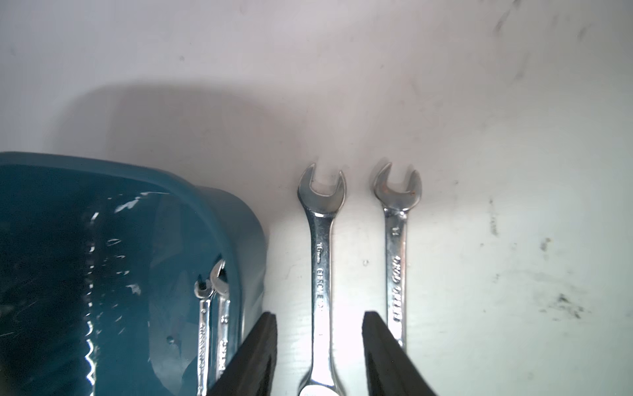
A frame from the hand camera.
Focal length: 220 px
Find the left/right offset of the small wrench @ 399,202 relative to the tips of the gripper. I need it in cm. Answer in JSON. Count right as positive. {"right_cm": 5.4}
In gripper-forward terms, how far away is the small wrench @ 399,202 from the tips, in cm? Answer in JSON. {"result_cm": 6.7}
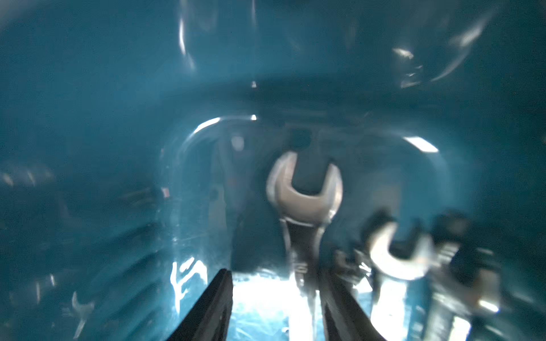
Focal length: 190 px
Find the left/right offset of the wrench @ 308,212 relative to the tips of the gripper. I need it in cm. Answer in JSON. Count right as positive. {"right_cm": 1.6}
In gripper-forward terms, how far away is the wrench @ 308,212 from the tips, in cm? Answer in JSON. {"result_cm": 1.1}
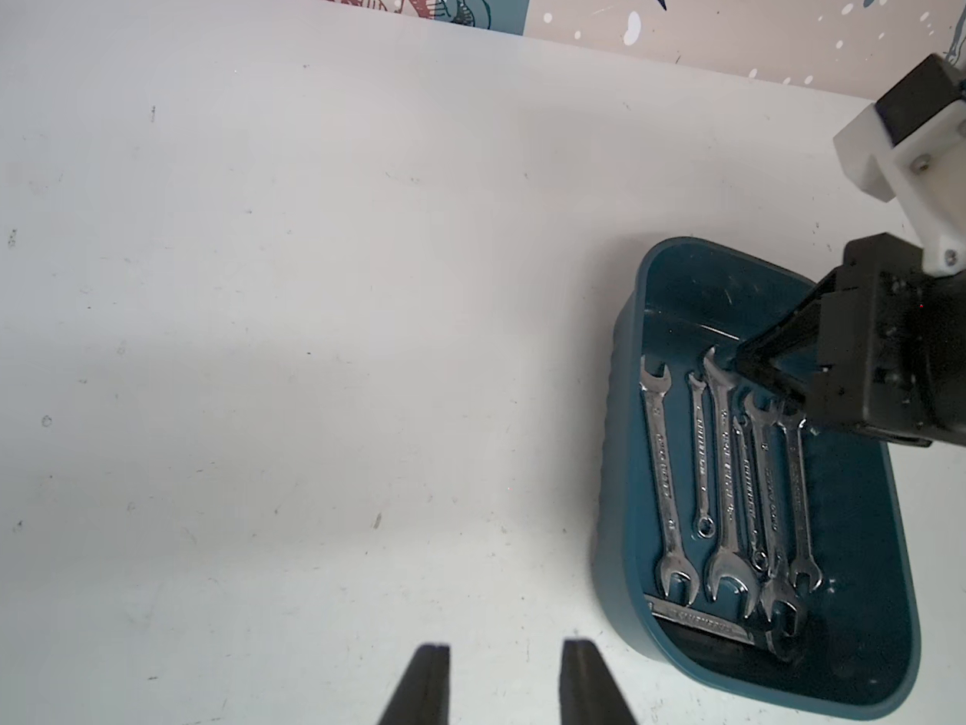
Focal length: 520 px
Find the left/right offset of the small wrench @ 673,564 relative to the tips of the gripper. I need it in cm. Answer in JSON. Count right as positive. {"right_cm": 9.5}
In gripper-forward terms, how far away is the larger wrench @ 729,567 from the tips, in cm? Answer in JSON. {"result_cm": 16.5}
